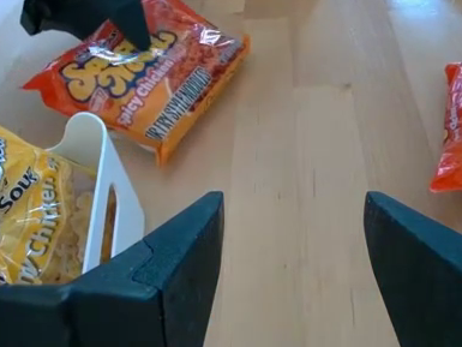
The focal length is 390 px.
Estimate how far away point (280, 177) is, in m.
0.271
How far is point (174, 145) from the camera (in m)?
0.290
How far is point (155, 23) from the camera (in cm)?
30.7
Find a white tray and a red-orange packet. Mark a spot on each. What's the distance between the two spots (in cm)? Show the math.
White tray: at (87, 147), depth ≈ 22.8 cm
Red-orange packet: at (150, 90), depth ≈ 28.3 cm
Gap in the image plane ≈ 4.6 cm
Depth gap = 28.3 − 22.8 = 5.5 cm
Distance = √(gap in the image plane² + depth gap²) = √(4.6² + 5.5²) = 7.2 cm
